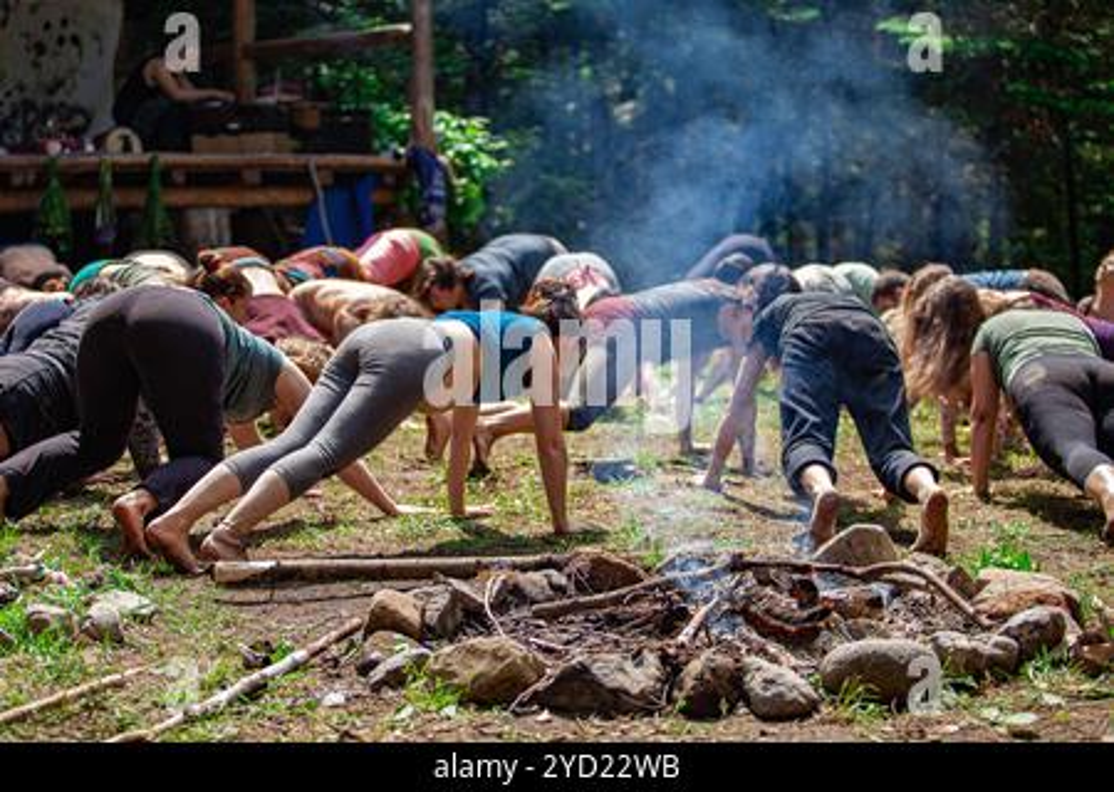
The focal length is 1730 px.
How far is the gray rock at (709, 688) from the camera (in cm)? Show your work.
Edges: (709, 649), (708, 719)
Real size ≈ 20.0 cm
Apparent size = √((709 − 708)² + (719 − 649)²) = 70 px
Depth = focal length × real size / apparent size = 1730 × 20.0 / 70 = 494.3 cm
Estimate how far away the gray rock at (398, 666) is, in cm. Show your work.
Edges: (367, 687), (430, 650)
Real size ≈ 21.5 cm
Apparent size = √((430 − 367)² + (687 − 650)²) = 73 px
Depth = focal length × real size / apparent size = 1730 × 21.5 / 73 = 509.5 cm
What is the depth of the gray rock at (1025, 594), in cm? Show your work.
Edges: (972, 598), (1079, 598)
Real size ≈ 35.7 cm
Apparent size = 1079 − 972 = 107 px
Depth = focal length × real size / apparent size = 1730 × 35.7 / 107 = 577.2 cm
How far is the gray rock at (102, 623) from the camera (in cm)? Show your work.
Edges: (81, 624), (124, 624)
Real size ≈ 13.9 cm
Apparent size = 124 − 81 = 43 px
Depth = focal length × real size / apparent size = 1730 × 13.9 / 43 = 559.2 cm
